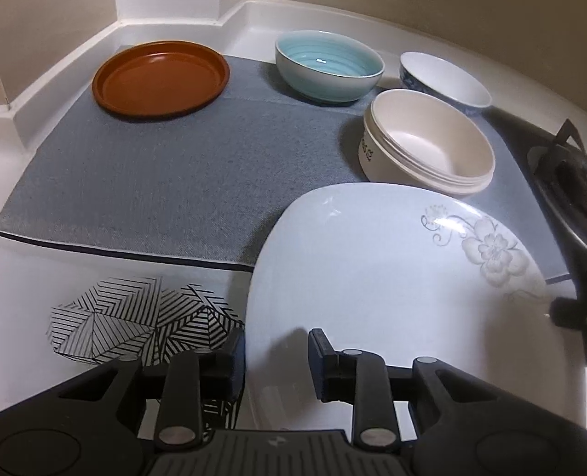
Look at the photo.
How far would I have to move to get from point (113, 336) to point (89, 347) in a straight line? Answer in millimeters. around 17 millimetres
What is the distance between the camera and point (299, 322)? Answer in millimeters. around 162 millimetres
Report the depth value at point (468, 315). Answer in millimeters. around 194 millimetres
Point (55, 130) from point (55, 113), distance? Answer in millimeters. around 37 millimetres
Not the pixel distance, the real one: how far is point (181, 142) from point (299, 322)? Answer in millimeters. around 198 millimetres
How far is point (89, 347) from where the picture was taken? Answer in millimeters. around 167 millimetres
